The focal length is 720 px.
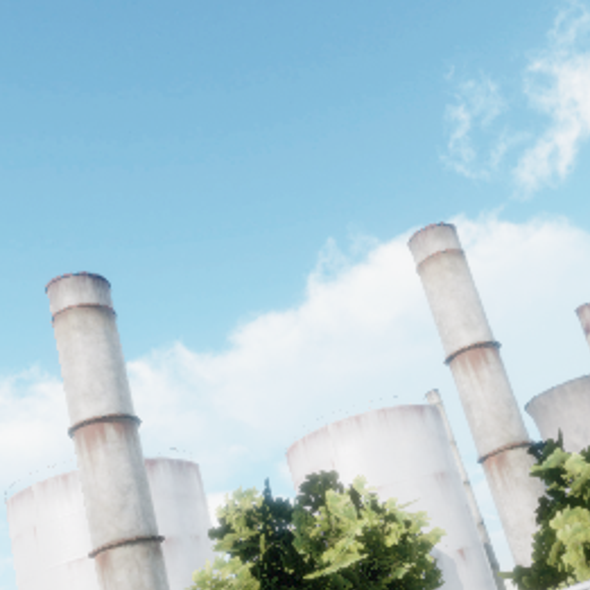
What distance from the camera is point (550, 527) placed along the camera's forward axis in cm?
2026

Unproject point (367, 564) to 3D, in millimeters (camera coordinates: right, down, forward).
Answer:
(2120, 7881, 19863)

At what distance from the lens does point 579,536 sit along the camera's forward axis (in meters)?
18.5

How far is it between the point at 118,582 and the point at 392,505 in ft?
146

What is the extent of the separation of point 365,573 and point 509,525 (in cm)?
4947

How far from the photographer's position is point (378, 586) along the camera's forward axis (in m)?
18.9

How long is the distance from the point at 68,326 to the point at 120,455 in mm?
12858

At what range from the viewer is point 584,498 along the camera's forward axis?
21465 mm

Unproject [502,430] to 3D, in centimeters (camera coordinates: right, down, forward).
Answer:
(2024, 1346, 6645)

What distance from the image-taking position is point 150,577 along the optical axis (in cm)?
5849

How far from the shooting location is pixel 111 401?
65.3 meters

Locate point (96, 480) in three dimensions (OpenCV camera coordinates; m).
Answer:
(-16.10, 16.09, 61.90)

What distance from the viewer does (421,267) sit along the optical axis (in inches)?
3021

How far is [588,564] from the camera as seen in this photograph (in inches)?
734

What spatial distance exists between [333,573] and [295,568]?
1.23 m

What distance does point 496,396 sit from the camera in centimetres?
6803
